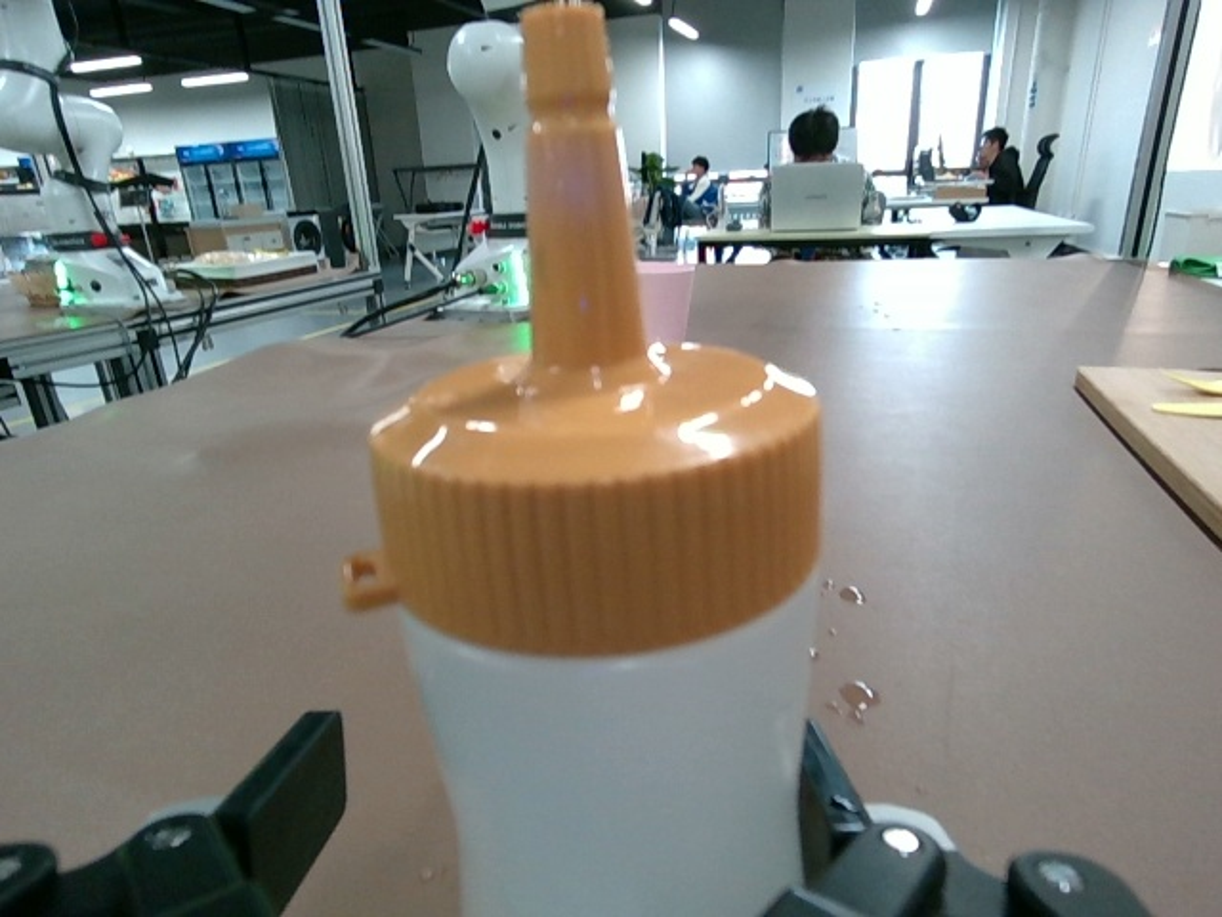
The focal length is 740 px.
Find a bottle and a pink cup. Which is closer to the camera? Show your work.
Bottle: pixel (596, 558), depth: about 8.9 cm
Pink cup: pixel (663, 281), depth: about 54.1 cm
Depths: 8.9 < 54.1
Answer: bottle
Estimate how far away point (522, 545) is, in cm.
8.9
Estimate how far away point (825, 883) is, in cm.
9.3
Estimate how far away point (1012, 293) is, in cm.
113.6
